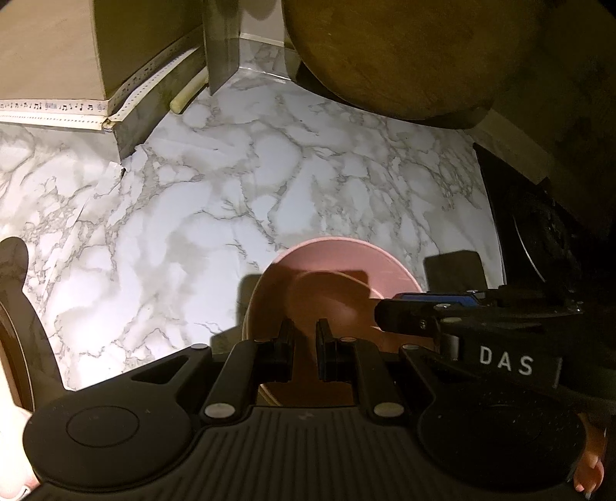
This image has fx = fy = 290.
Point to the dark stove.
(539, 239)
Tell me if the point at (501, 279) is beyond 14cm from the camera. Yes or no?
Yes.
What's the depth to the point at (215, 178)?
27.7cm.
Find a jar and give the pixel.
Jar not visible.
